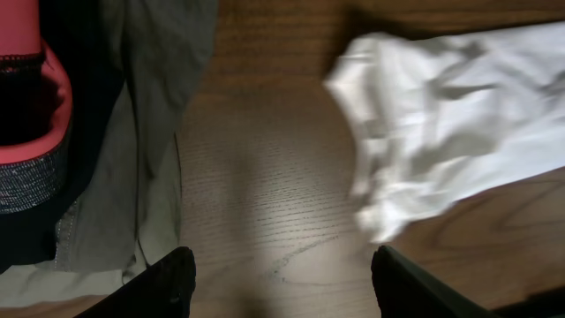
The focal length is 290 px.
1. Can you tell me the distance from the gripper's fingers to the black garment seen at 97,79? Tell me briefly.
roughly 16.2 centimeters
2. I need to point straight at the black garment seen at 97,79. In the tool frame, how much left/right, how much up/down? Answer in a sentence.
The gripper should go 11.4 centimeters to the left and 3.9 centimeters up.
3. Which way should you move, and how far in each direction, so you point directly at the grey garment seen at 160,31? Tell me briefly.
Adjust 9.7 centimeters to the left and 6.4 centimeters up.
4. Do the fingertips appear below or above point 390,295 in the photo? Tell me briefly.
In the photo, the fingertips are above point 390,295.
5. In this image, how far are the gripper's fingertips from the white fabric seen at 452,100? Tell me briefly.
29.3 centimeters from the fingertips.
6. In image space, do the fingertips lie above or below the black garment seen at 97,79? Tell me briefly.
In the frame, the fingertips are below the black garment seen at 97,79.
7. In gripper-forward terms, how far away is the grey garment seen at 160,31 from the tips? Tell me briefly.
Close to 17.3 centimeters.
